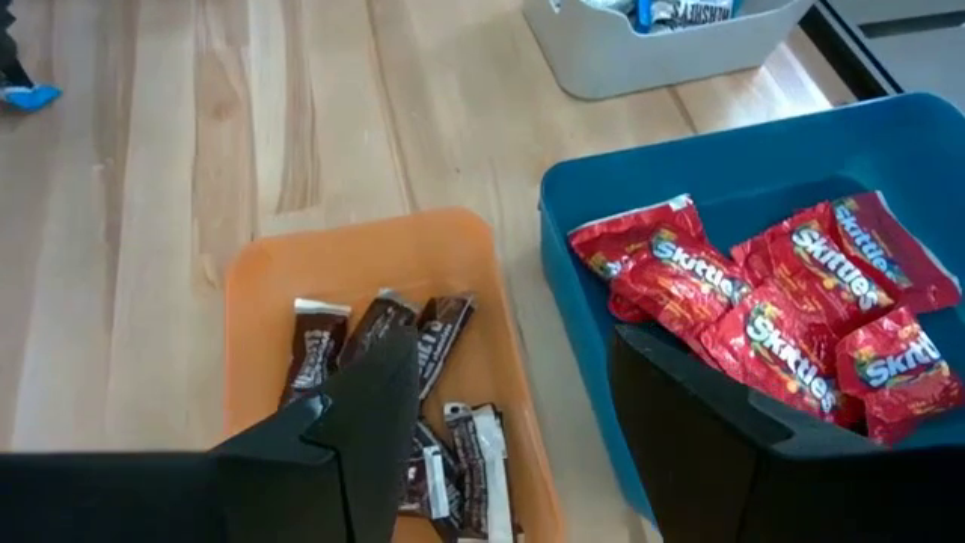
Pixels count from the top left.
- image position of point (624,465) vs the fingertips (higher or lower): Lower.
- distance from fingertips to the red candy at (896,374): 25.2 centimetres.
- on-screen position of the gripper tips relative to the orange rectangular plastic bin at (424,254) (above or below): Below.
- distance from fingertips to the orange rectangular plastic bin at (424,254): 16.9 centimetres.
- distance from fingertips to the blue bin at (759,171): 27.4 centimetres.
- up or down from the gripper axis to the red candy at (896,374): Down.
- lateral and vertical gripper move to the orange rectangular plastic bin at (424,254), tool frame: 4.2 centimetres to the left, 3.2 centimetres down.
